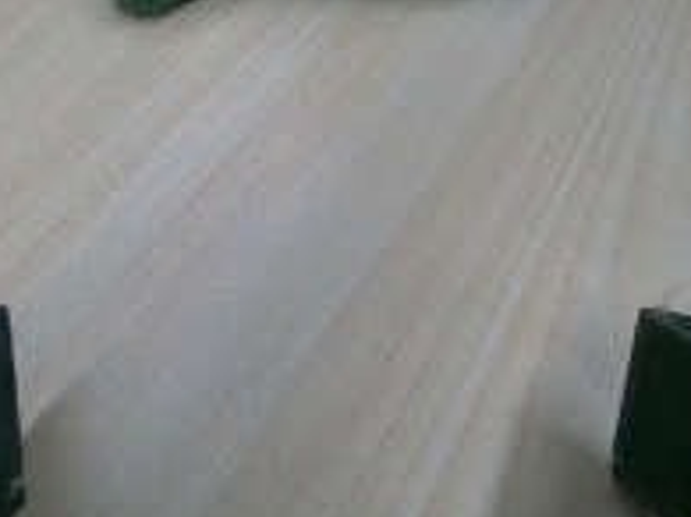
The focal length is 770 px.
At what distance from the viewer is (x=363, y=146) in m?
0.132

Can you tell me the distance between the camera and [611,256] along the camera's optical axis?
0.126 meters

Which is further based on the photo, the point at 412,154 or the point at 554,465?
the point at 412,154

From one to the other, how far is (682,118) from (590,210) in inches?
1.10

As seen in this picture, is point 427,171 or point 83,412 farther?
point 427,171

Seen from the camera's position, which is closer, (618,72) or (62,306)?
(62,306)

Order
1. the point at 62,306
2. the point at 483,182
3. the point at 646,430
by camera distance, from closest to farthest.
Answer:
the point at 646,430
the point at 62,306
the point at 483,182

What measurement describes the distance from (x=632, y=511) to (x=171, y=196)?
8.1 centimetres

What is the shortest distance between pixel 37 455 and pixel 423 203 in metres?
0.070

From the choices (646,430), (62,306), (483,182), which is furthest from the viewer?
(483,182)

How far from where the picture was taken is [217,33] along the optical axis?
142 millimetres

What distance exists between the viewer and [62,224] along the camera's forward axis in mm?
118

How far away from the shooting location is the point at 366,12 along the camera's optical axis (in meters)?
0.149

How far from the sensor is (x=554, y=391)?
0.368ft

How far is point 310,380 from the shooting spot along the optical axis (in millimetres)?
109

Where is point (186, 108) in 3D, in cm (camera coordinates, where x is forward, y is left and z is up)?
(13.3, 2.8, 2.6)

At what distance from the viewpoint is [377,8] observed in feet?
0.491

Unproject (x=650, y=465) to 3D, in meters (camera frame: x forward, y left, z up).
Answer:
(0.090, -0.034, -0.024)

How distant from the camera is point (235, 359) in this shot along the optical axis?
0.109 m

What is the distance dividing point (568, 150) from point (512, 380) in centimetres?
4.5

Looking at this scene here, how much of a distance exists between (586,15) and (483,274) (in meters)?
0.063

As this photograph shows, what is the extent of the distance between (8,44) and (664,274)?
11.8 cm

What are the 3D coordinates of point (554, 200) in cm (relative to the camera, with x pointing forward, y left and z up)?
(13.0, -3.3, 0.9)
